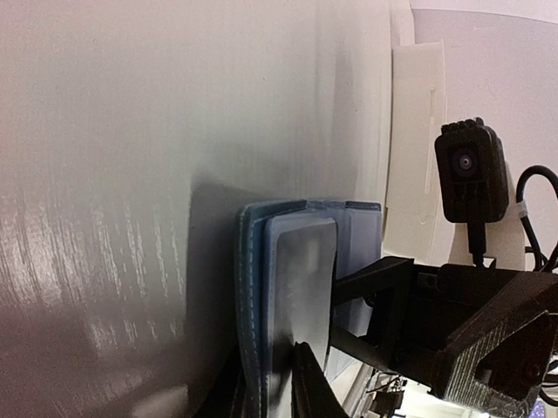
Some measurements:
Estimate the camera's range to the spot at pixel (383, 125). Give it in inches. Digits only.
10.4
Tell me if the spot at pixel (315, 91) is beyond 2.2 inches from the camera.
Yes.
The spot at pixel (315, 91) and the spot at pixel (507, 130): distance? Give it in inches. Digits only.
27.9
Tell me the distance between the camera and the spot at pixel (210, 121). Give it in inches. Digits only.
2.7
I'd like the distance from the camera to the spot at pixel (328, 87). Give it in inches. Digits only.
5.1
